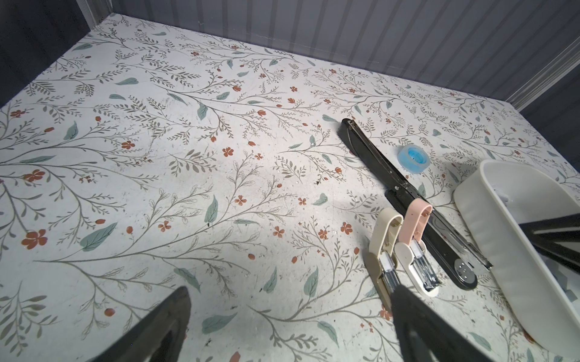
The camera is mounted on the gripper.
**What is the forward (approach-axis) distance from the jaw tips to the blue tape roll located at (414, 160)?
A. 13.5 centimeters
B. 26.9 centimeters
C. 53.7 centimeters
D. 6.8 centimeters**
B.

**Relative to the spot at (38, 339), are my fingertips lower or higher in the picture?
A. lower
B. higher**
B.

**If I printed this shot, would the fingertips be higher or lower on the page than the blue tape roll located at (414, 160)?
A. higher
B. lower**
B.

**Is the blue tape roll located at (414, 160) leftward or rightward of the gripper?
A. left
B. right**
B.

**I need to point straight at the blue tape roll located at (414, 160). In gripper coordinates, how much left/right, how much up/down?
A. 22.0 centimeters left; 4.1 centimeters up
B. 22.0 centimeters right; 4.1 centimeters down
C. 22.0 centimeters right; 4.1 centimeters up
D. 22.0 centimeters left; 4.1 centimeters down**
B.

